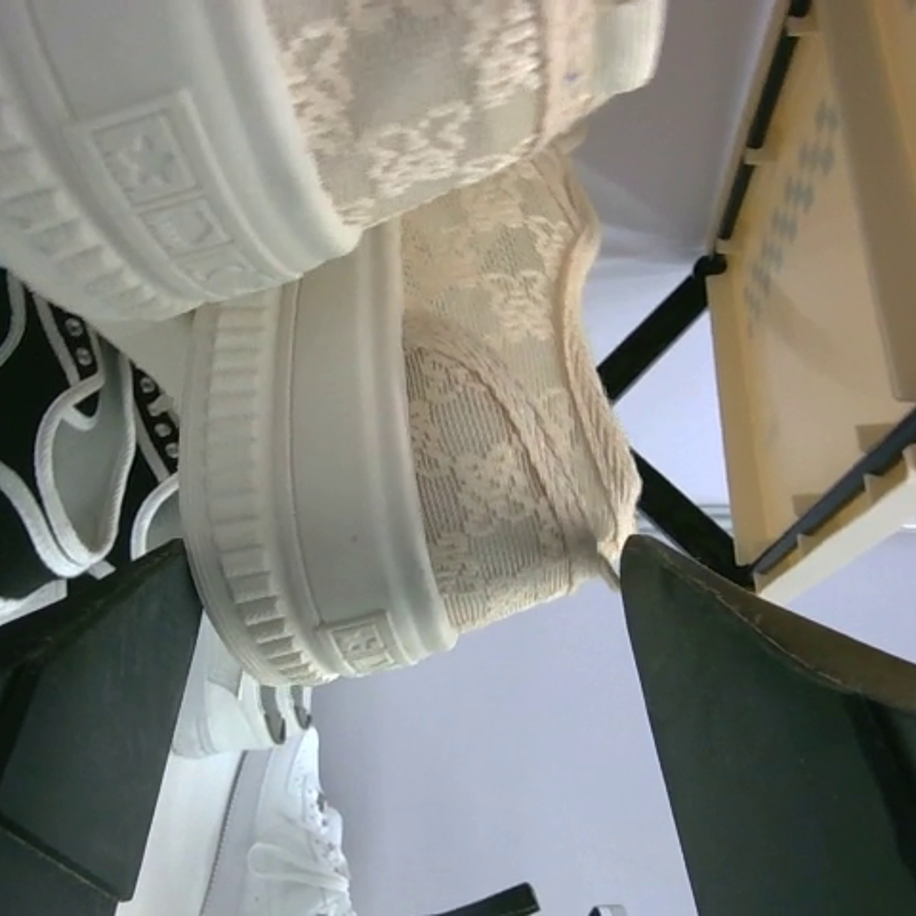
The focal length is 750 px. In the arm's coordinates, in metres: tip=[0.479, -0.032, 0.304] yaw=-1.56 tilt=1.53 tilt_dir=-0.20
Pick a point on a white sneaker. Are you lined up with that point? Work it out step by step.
White sneaker: pixel (409, 472)
Going straight down, the gripper lands at: (409, 555)
Gap right in the picture ≈ -0.021 m
Gap up in the picture ≈ 0.008 m
Picture right, in the arm's axes = (cos(yaw), sin(yaw)) = (cos(-1.56), sin(-1.56)) = (0.011, -1.000)
Picture up, in the arm's axes = (-sin(yaw), cos(yaw)) = (1.000, 0.011)
Move = gap right × picture right + gap up × picture up = -0.021 × (0.011, -1.000) + 0.008 × (1.000, 0.011) = (0.008, 0.021) m
New position = tip + move = (0.479, -0.032) + (0.008, 0.021) = (0.487, -0.011) m
Distance to move = √(0.008² + 0.021²) = 0.022 m
Lined up (within 0.02 m)? 0.022 ≥ 0.02, so no
